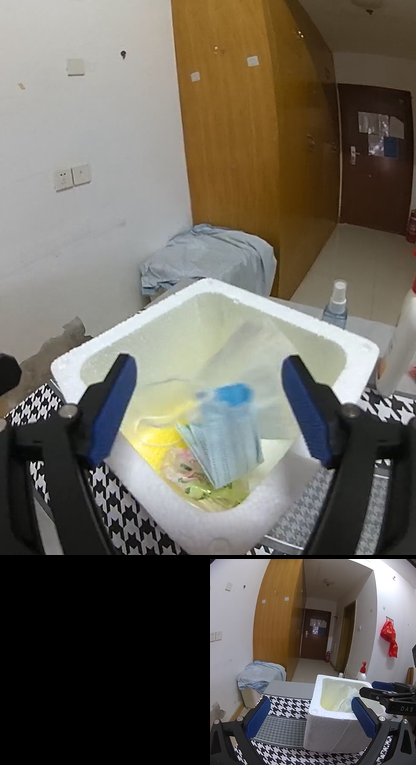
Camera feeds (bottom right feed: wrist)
What is the direct line distance between the white foam box @ (330, 731) and the houndstooth cloth @ (285, 709), in cm? Round it. Digits only.
Answer: 25
How far away does the spot at pixel (309, 603) sit from the point where this was shot, in cm? Round it. Digits only.
Answer: 344
Give me the direct distance from the white pump bottle @ (361, 674) to the spot at pixel (309, 636). Use cm. Round it. Digits only.
Answer: 358
Please verify whether the lens is less than 80 cm from the spot at pixel (247, 638). Answer yes or no.
Answer: no
Is the white foam box @ (330, 731) less than 10 cm out from the lens? Answer yes or no.
Answer: no
